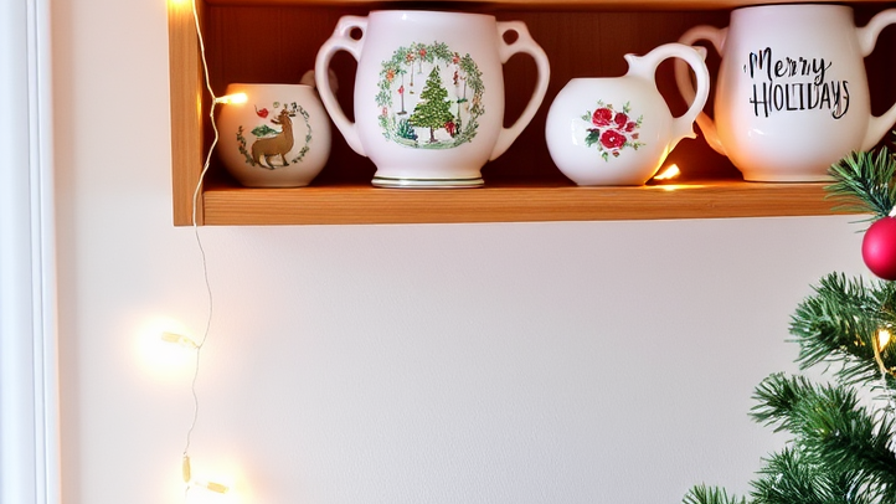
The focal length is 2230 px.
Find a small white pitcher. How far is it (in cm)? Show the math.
Location: (622, 121)
Opposite edges: (556, 163), (705, 67)
Size in pixels = sqrt((705 - 556)^2 + (163 - 67)^2) = 177 px
True size ≈ 9.2 cm
Distance from the camera = focal length * true size / size in pixels = 2230 * 9.2 / 177 = 115.9 cm
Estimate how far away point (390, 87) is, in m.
1.136
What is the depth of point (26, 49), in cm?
121.0
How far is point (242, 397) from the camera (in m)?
1.275
